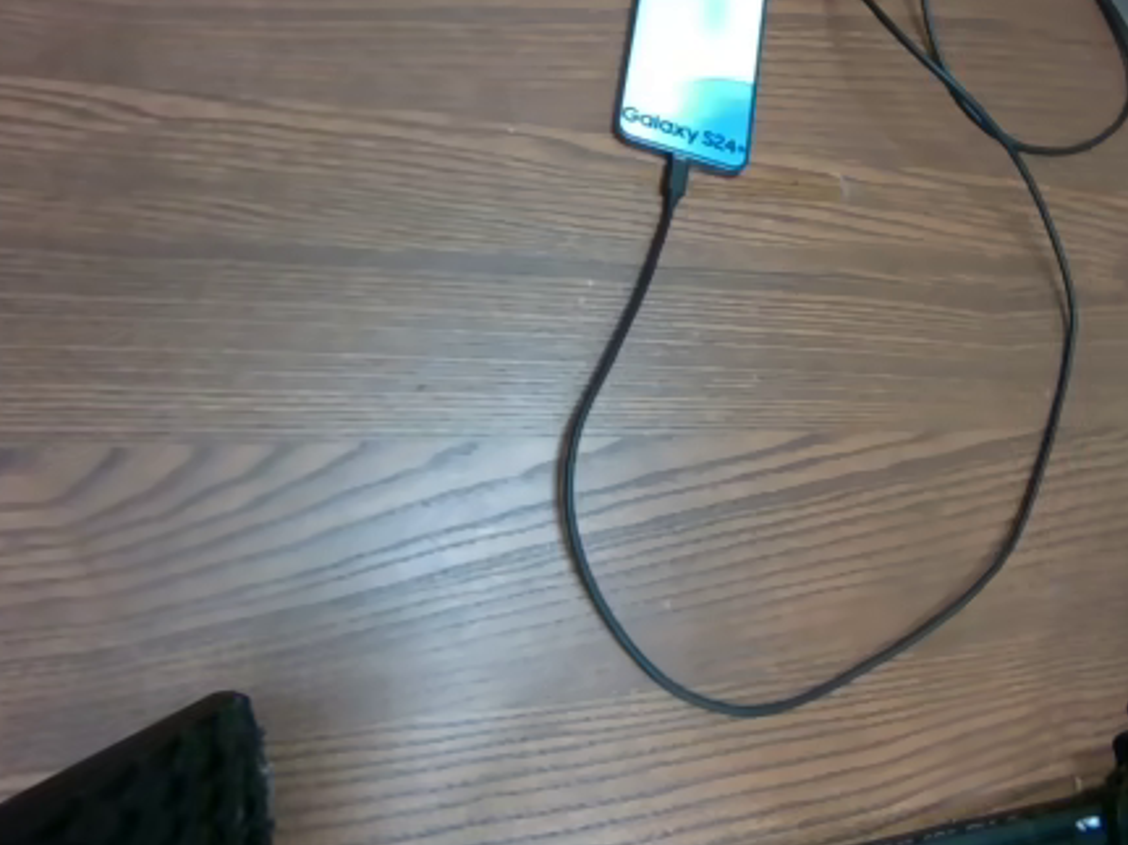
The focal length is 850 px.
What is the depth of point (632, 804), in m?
0.379
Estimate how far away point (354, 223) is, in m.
0.391
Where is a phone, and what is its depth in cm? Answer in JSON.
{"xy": [700, 17], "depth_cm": 47.4}
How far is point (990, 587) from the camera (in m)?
0.470
